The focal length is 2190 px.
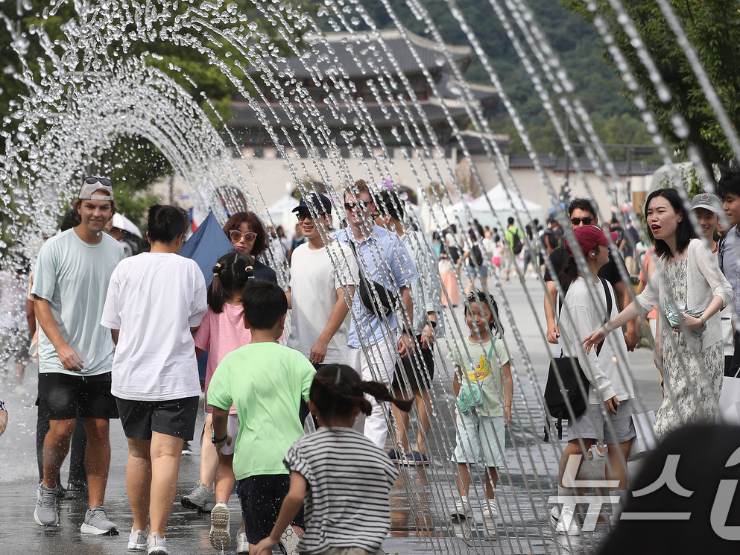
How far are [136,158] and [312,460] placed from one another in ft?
157

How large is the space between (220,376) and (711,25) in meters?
15.4

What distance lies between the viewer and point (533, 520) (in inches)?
434

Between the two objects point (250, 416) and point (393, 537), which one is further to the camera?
point (393, 537)

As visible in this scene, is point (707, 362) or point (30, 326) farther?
point (30, 326)

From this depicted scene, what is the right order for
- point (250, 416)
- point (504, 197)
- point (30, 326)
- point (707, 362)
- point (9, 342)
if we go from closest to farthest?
point (250, 416) → point (707, 362) → point (30, 326) → point (9, 342) → point (504, 197)

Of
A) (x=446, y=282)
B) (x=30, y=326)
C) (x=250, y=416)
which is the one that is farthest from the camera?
(x=446, y=282)

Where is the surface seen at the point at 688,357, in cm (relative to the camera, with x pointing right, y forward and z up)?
(141, 975, -36)

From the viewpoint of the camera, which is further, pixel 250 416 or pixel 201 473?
pixel 201 473

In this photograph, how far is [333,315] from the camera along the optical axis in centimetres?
1161

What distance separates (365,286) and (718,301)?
3.10 meters

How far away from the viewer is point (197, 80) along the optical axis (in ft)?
156

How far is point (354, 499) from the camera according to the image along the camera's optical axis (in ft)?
22.0

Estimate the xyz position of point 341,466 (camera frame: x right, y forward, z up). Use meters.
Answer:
(-0.09, 6.73, -0.58)

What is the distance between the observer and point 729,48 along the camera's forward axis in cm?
2313

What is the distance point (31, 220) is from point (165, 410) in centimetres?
2786

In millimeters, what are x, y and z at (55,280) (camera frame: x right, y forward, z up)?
(-1540, 10719, -15)

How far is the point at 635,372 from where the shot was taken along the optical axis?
22.3m

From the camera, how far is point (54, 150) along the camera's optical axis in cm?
4038

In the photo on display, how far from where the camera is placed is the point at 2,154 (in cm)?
5491

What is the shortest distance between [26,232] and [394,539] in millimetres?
26029

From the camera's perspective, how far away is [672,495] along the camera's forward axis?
268 centimetres

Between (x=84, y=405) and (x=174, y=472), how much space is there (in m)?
1.33
